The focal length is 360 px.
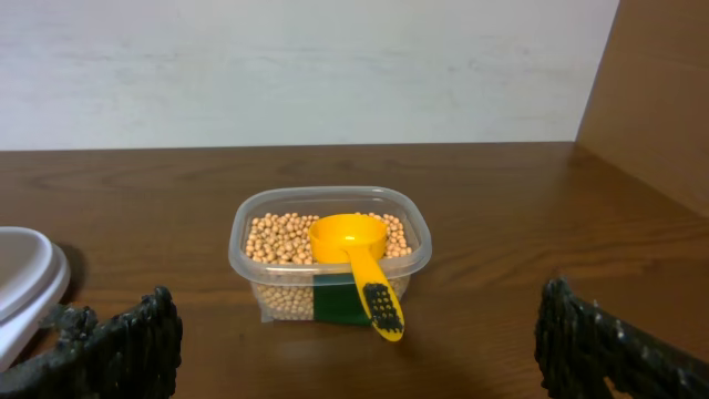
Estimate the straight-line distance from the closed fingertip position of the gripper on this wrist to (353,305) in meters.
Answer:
0.196

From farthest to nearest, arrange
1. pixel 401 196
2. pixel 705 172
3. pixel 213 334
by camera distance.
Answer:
pixel 705 172 → pixel 401 196 → pixel 213 334

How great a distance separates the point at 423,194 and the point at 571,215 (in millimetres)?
188

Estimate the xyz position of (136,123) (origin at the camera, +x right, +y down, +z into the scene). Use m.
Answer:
(-0.335, -0.116, 0.559)

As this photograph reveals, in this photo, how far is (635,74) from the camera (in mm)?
575

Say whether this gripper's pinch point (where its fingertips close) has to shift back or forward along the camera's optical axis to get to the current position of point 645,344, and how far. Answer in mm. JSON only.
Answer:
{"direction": "back", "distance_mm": 33}

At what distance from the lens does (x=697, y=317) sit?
0.322 m

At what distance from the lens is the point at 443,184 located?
51.9 centimetres

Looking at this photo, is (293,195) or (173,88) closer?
(293,195)

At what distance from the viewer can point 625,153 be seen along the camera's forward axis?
1.973 ft

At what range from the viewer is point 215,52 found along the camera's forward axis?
0.524 m

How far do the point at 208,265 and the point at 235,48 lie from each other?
1.093 feet

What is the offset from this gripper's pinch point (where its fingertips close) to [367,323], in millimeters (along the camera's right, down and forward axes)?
(14, 71, 207)

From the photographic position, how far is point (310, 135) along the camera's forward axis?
0.616 m

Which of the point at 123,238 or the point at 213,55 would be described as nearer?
the point at 123,238

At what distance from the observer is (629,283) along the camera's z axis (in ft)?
1.170

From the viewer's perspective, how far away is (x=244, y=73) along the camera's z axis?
54.6cm

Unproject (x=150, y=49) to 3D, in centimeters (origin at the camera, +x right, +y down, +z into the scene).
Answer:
(-28.6, -21.1, 50.8)

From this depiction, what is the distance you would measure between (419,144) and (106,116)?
508mm

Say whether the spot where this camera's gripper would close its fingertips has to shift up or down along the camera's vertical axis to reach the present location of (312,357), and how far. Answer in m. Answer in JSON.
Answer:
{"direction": "down", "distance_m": 0.089}

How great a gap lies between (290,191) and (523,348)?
0.240 m

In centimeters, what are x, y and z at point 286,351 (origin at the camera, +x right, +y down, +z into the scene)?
(-5.0, 12.1, 28.0)

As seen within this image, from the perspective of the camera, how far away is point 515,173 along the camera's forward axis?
0.558 m

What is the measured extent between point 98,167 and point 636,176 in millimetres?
846

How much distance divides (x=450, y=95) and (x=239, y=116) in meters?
0.356

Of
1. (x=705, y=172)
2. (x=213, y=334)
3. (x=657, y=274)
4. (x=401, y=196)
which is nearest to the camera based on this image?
(x=213, y=334)

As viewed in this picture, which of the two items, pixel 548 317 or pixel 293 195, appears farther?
pixel 293 195
